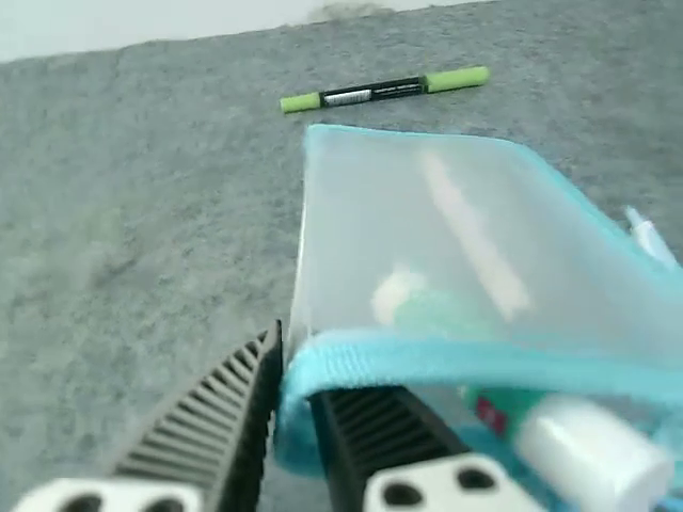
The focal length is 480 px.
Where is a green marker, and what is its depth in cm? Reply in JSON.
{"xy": [467, 77], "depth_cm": 32.6}
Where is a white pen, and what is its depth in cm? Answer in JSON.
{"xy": [644, 229], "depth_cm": 24.0}
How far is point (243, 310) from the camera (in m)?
0.227
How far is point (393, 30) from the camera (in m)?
0.389
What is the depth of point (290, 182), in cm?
28.2
